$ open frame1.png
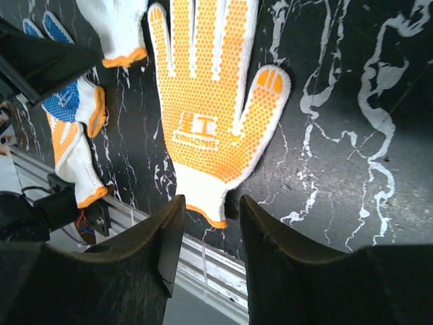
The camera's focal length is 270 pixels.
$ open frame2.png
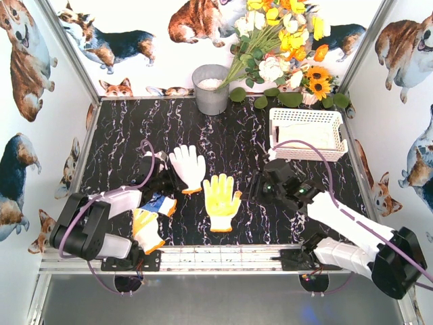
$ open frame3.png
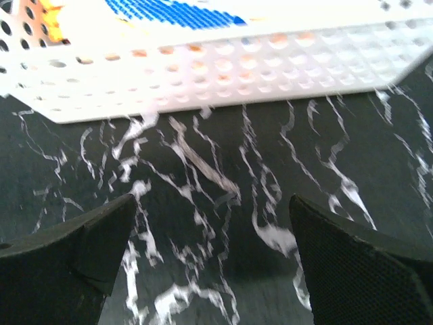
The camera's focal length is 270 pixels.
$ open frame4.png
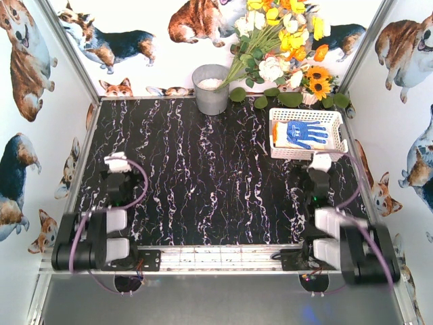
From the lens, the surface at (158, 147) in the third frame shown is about 20.1 cm away.
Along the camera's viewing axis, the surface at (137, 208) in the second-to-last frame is 18.7 cm out.
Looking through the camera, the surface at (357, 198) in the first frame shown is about 19.9 cm away.
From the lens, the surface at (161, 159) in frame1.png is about 32.1 cm away.
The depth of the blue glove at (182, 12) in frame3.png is 17.9 cm.
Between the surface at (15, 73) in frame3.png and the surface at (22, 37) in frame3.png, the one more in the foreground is the surface at (15, 73) in frame3.png.
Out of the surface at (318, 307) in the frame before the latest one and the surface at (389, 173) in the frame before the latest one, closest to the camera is the surface at (318, 307) in the frame before the latest one.
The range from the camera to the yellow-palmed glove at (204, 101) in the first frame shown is 24.5 cm.
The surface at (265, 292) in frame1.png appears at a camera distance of 7.6 cm.
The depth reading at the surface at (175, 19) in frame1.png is 23.8 cm.
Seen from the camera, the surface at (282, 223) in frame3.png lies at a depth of 18.3 cm.
